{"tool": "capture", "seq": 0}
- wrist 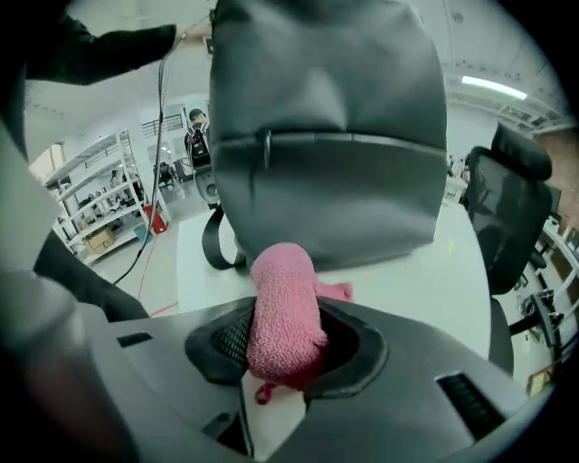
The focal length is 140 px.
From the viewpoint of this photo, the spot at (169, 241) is 1.77 m away.
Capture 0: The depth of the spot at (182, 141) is 5.16 m.
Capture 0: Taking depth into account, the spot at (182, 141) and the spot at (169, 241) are 6.65 m apart.
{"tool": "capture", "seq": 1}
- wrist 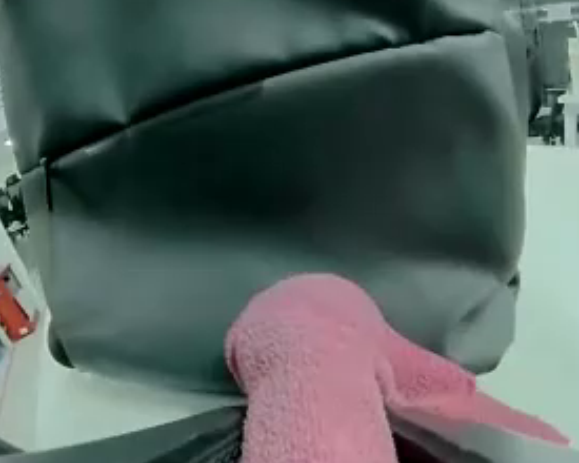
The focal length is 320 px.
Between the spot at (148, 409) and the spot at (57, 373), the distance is 0.15 m.
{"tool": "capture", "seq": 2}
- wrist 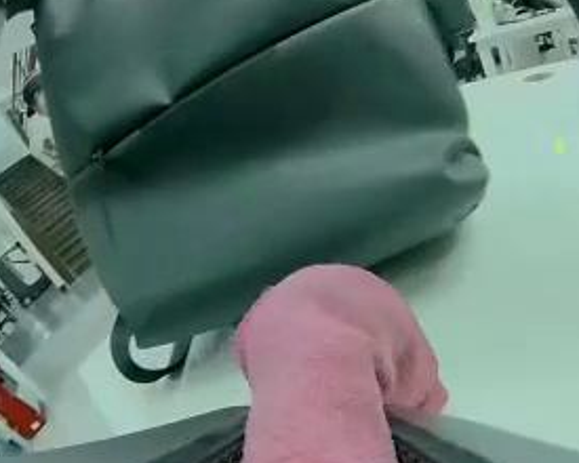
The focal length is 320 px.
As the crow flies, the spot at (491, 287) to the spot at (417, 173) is 0.09 m.
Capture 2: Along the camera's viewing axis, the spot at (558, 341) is 0.13 m out.
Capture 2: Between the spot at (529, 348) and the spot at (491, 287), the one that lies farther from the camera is the spot at (491, 287).
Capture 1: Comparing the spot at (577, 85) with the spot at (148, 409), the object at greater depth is the spot at (577, 85).
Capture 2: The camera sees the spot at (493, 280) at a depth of 0.19 m.
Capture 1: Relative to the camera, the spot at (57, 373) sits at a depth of 0.27 m.
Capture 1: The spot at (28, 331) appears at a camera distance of 2.11 m.
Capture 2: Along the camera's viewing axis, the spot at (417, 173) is 0.19 m out.
